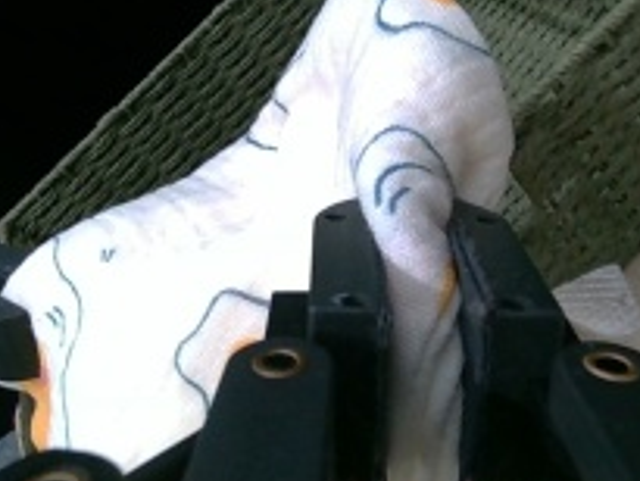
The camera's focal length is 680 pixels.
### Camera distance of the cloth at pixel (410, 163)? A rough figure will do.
99 millimeters

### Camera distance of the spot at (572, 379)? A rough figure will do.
67 millimeters

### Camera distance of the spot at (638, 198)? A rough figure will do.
294 millimeters

